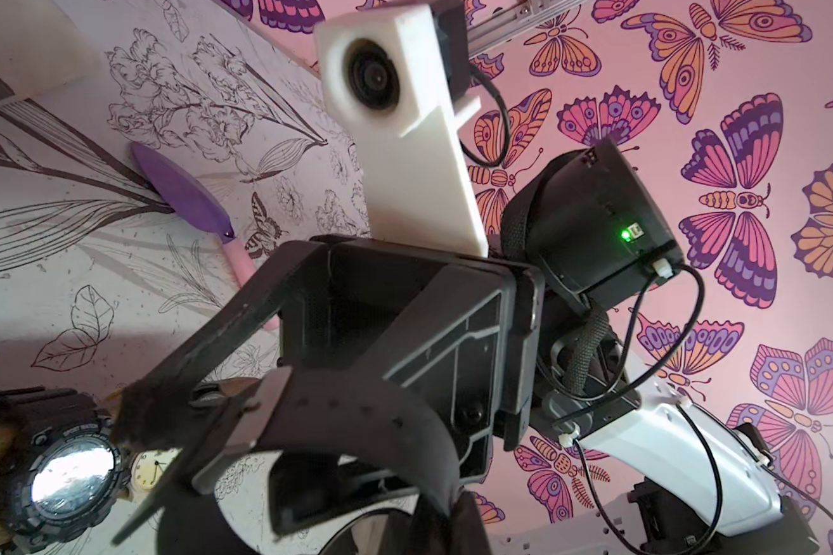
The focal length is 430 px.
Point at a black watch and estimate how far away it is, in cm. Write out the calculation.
Location: (65, 472)
Opposite edges: (39, 386), (71, 539)
Apparent size = √((71 - 39)² + (539 - 386)²) = 156 px
Real size ≈ 7.4 cm
Depth = focal length × real size / apparent size = 430 × 7.4 / 156 = 20.4 cm
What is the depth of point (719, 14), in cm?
70.9
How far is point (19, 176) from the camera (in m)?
0.305
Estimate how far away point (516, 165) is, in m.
0.824
